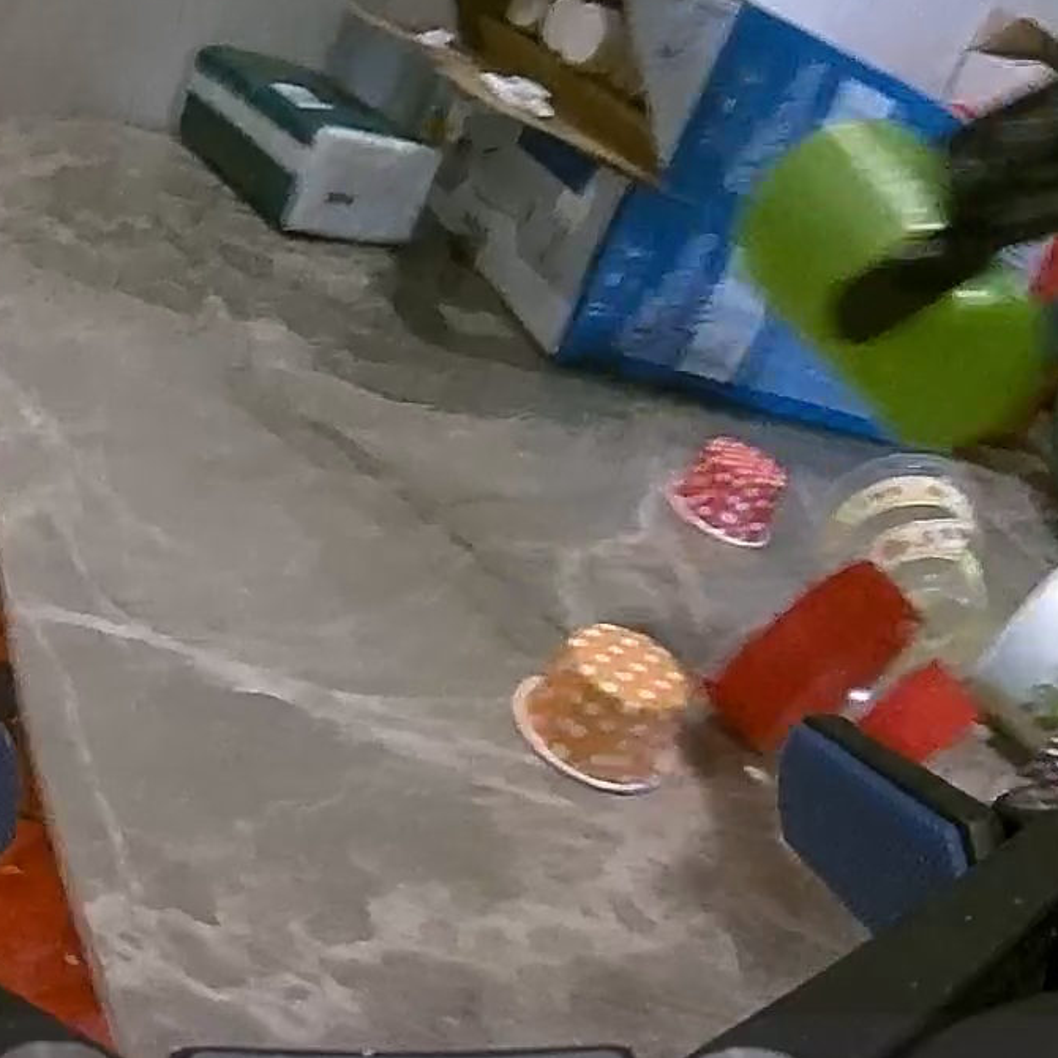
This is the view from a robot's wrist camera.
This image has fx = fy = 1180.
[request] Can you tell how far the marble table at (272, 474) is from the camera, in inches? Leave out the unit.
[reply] 15.9
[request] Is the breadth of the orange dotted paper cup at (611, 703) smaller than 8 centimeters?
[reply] Yes
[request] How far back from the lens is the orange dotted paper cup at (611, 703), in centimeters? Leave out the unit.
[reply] 31.4
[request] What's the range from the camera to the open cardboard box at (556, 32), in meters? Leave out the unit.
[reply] 0.641
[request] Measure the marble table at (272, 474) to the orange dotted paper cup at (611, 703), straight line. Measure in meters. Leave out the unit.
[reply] 0.148
